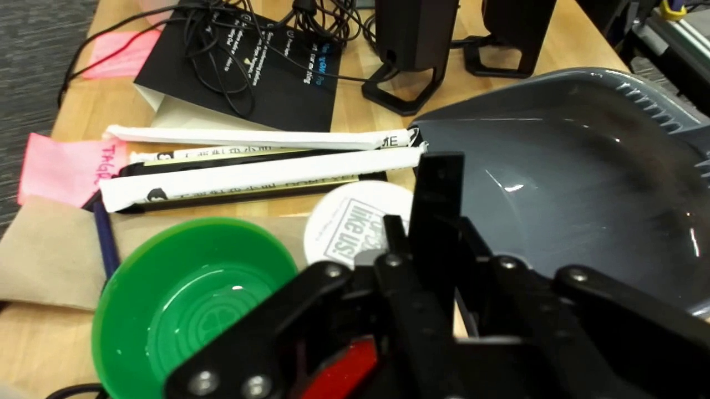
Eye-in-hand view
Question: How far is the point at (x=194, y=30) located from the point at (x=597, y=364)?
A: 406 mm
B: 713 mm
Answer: A: 406 mm

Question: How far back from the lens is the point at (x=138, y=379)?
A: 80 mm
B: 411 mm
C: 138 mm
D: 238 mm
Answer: D: 238 mm

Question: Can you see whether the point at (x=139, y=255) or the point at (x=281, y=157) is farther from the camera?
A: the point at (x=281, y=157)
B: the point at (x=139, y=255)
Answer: A: the point at (x=281, y=157)

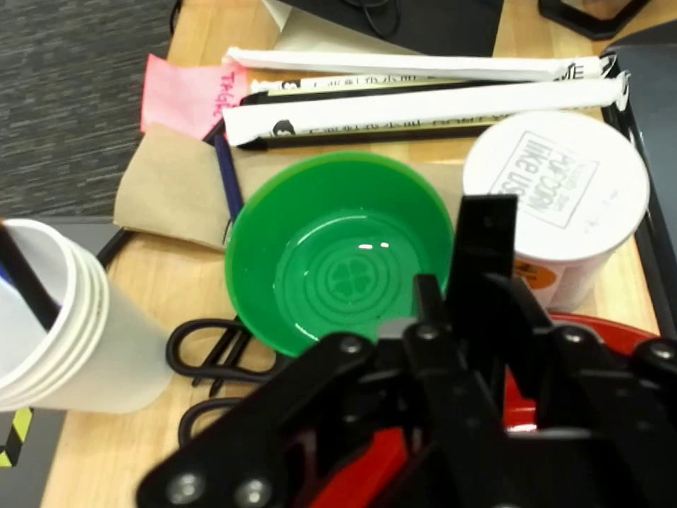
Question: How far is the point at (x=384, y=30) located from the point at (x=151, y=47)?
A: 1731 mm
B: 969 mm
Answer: A: 1731 mm

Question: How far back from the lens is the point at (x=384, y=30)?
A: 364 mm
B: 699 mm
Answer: A: 364 mm

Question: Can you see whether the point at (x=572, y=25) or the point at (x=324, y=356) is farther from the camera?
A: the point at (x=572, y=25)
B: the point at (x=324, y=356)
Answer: A: the point at (x=572, y=25)

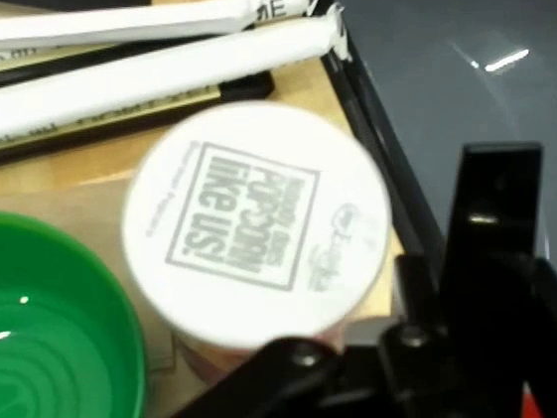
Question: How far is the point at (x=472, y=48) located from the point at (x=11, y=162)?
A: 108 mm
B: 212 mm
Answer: B: 212 mm

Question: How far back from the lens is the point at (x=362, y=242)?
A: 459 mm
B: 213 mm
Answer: B: 213 mm

